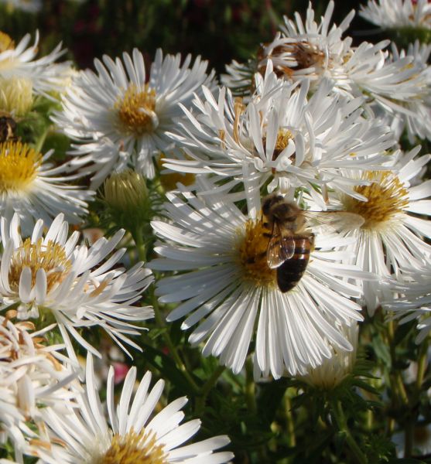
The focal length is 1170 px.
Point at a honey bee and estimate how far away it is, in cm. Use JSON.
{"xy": [294, 237], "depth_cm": 15.6}
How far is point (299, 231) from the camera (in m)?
0.16
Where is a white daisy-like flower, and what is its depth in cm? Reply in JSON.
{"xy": [281, 136], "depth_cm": 16.6}
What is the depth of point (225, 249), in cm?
16.3
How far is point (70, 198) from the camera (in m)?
0.19
